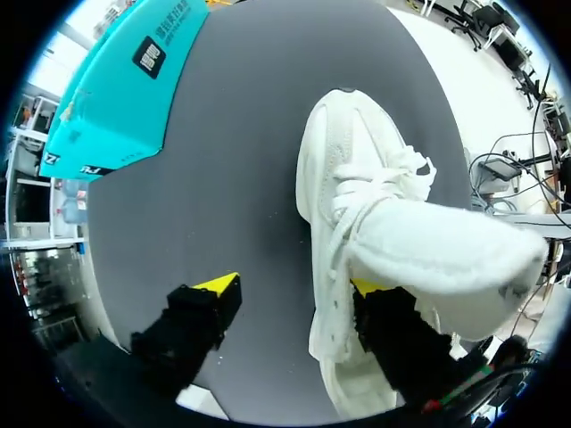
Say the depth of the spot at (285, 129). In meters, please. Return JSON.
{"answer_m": 0.187}
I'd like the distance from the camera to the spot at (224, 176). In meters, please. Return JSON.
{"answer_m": 0.193}
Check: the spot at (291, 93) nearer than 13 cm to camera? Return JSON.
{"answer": false}
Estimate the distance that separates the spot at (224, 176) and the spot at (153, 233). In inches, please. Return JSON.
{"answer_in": 5.2}
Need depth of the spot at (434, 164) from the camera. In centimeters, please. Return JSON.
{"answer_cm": 16.8}
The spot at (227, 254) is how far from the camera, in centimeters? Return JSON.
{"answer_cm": 19.0}
